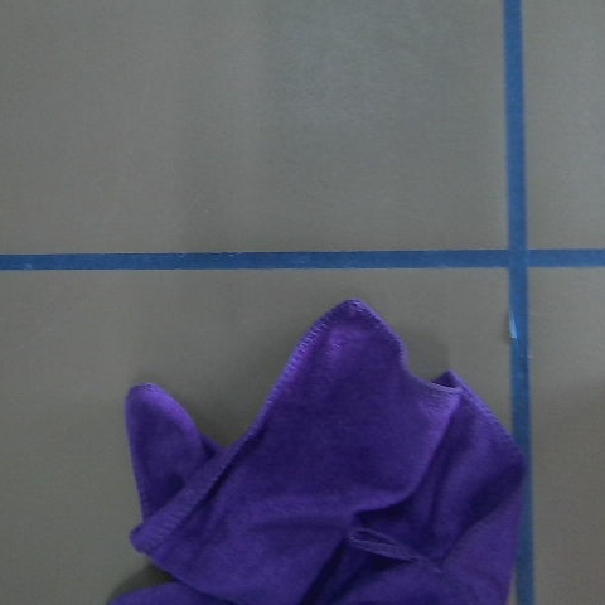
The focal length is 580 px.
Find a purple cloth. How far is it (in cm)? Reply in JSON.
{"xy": [367, 480], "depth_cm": 31.3}
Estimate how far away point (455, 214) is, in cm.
32.8
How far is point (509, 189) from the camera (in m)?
0.325
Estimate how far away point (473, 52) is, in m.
0.332
